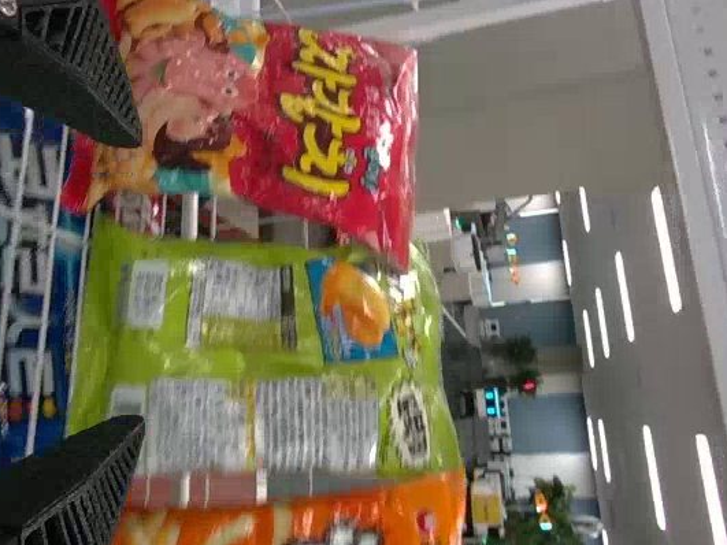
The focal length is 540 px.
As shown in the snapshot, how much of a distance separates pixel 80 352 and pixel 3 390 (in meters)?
0.069

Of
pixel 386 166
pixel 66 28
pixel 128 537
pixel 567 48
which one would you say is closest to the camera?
pixel 66 28

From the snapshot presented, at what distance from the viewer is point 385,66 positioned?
38.5 cm

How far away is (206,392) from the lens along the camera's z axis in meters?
0.296

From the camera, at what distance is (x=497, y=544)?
694.4cm

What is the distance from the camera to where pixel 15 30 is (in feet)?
0.340

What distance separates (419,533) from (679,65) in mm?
327

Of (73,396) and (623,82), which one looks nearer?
(73,396)

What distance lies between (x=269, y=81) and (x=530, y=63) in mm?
1356

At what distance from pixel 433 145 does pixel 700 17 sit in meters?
1.417

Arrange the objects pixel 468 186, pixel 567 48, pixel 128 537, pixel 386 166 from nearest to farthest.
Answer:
pixel 128 537
pixel 386 166
pixel 567 48
pixel 468 186

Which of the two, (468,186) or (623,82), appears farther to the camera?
(468,186)

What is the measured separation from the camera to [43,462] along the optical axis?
0.413 ft

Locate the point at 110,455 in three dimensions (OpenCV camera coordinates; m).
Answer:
(-0.064, 0.046, 0.134)

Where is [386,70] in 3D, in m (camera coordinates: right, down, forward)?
(0.016, -0.143, 0.383)

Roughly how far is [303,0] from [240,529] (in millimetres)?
1852

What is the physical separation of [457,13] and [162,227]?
0.880 feet

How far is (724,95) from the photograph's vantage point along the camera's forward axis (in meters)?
0.329

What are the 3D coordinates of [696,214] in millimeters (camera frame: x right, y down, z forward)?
(197, -35, 320)

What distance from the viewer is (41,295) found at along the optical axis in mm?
335

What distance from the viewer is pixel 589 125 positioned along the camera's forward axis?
166.2 centimetres

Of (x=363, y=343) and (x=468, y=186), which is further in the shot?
(x=468, y=186)

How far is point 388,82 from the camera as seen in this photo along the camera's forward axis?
37.9 centimetres
